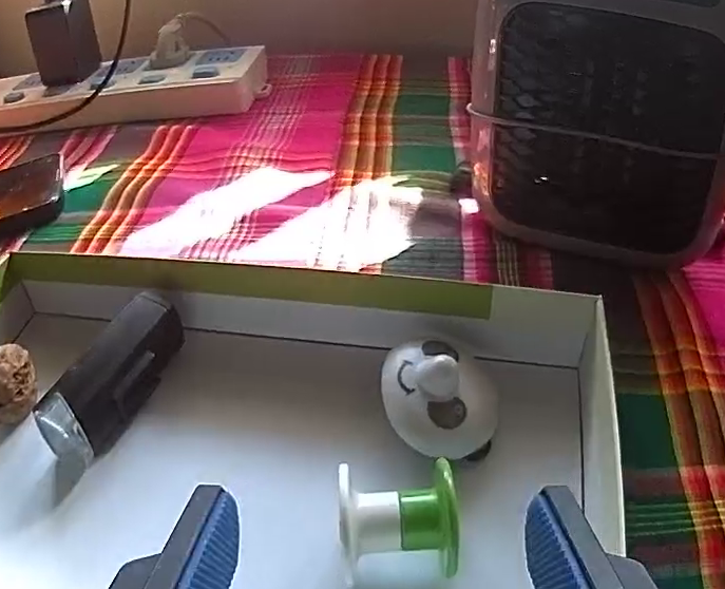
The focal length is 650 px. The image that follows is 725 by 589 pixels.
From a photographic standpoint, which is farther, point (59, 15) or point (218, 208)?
point (59, 15)

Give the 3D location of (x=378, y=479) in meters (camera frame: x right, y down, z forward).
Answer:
(0.005, 0.057, 0.196)

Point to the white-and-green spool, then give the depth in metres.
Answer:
(398, 527), 0.159 metres

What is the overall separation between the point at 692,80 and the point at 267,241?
19.7 cm

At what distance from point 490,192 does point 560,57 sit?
6.8 centimetres

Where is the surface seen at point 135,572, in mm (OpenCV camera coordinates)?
(-34, 41, 87)

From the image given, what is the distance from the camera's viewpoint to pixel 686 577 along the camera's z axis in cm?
16.3

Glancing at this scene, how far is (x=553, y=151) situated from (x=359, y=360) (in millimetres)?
113

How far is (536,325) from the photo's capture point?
21.6 centimetres

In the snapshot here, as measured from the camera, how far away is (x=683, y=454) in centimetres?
19.8

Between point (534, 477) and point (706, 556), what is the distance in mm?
61

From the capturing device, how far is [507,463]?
0.197 metres

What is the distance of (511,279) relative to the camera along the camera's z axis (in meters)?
0.273

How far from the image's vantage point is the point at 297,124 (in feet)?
1.322

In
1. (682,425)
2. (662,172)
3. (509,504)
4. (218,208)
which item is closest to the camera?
(509,504)

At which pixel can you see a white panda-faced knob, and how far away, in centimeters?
[440,395], 19.4 centimeters

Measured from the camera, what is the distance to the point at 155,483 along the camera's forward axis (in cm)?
19.7

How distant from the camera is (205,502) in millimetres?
106

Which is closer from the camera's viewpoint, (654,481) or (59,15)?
(654,481)
